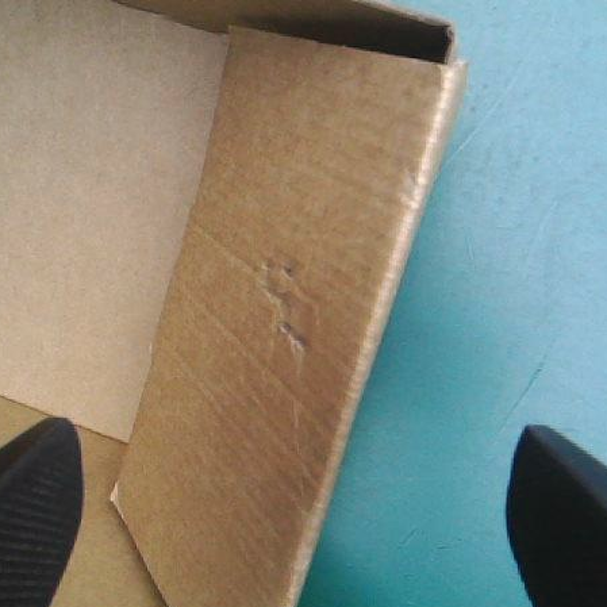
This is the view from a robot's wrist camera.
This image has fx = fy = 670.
How far back from the lens is the box located at column 138, row 219?
Answer: 11.6 inches
Is the box located at column 138, row 219 located on the left relative to the gripper in this image? (Y/N)
Answer: Y
